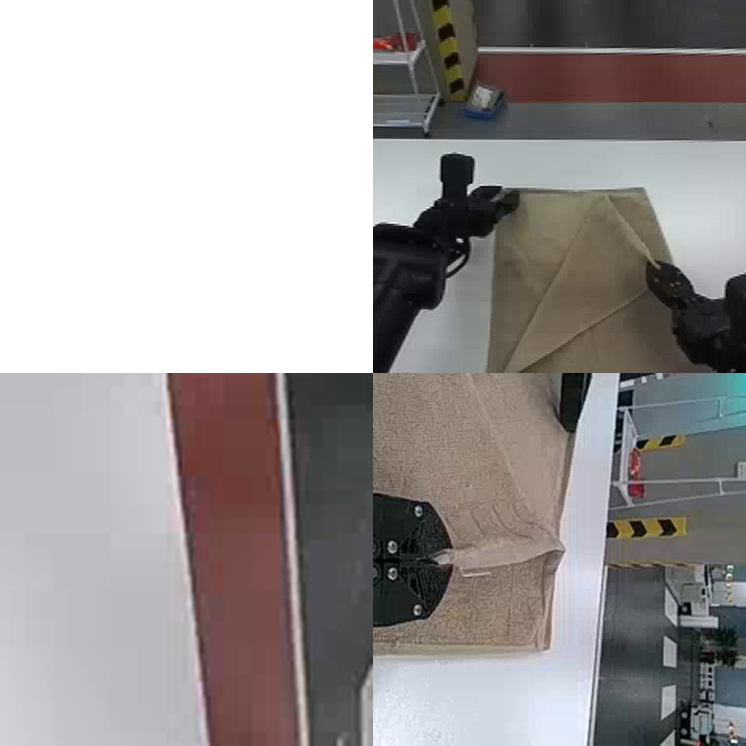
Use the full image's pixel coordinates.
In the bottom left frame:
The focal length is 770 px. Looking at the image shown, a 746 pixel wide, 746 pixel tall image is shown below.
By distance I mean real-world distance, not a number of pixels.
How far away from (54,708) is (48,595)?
0.05m

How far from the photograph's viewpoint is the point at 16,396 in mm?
274

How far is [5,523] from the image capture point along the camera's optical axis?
28.0 centimetres

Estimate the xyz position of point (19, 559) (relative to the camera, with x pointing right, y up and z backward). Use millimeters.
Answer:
(-64, 0, -289)

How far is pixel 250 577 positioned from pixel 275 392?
70.1cm

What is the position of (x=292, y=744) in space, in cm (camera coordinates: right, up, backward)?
(45.9, -80.5, -349.4)

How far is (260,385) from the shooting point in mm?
2767

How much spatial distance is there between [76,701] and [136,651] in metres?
0.05

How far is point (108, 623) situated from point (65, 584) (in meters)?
0.04

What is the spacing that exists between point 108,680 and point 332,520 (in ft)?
11.41

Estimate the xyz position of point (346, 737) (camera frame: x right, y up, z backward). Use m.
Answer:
(0.851, -0.951, -4.316)

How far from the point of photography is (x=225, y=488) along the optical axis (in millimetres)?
2563

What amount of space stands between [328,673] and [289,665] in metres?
0.63

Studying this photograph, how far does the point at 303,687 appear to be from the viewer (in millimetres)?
3556

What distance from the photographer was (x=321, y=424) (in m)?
3.47

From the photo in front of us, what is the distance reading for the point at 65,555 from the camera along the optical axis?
0.31 meters

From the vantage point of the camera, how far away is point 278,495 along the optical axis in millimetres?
3026

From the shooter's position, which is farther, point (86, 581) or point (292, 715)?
point (292, 715)

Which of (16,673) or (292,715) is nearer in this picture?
(16,673)

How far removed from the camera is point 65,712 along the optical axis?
0.33 meters
